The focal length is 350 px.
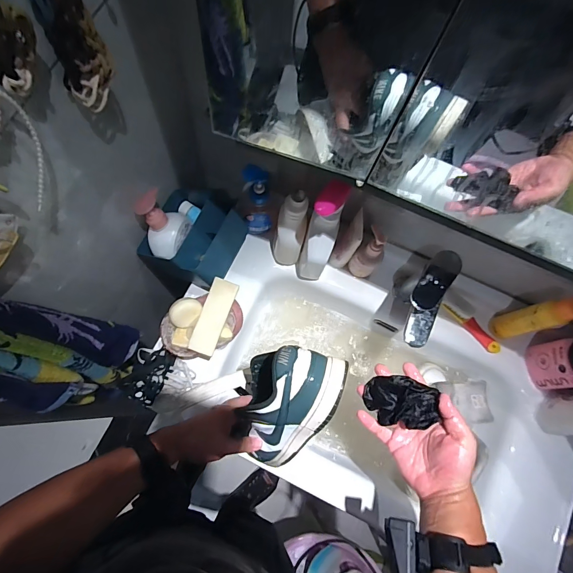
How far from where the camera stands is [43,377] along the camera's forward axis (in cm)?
40.9

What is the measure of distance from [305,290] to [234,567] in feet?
1.734

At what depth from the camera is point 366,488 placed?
2.039 feet

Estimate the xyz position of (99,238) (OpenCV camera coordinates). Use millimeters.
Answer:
(-312, -76, 558)

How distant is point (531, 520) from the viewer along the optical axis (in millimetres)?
623

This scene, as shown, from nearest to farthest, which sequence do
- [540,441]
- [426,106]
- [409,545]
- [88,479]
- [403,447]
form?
[88,479], [409,545], [403,447], [426,106], [540,441]

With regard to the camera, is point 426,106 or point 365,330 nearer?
point 426,106

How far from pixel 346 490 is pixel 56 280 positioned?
605 mm

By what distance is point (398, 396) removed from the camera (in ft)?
1.589

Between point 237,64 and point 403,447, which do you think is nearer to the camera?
point 403,447

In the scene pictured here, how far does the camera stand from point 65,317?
0.446 meters

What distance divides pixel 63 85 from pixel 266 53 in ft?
6.231

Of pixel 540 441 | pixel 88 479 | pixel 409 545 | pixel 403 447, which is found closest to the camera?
pixel 88 479

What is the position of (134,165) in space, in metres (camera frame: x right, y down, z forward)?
(-0.250, -0.193, 0.566)

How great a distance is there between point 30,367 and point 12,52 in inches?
12.72

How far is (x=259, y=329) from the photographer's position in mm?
772

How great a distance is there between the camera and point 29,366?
15.15 inches

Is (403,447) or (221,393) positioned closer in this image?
(403,447)

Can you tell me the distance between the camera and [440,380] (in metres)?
0.758

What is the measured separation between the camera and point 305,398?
41.4 cm

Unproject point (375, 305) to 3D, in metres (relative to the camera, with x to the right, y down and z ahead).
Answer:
(0.182, 0.047, 0.751)

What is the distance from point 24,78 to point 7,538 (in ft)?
1.387

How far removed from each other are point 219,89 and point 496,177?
0.525 meters
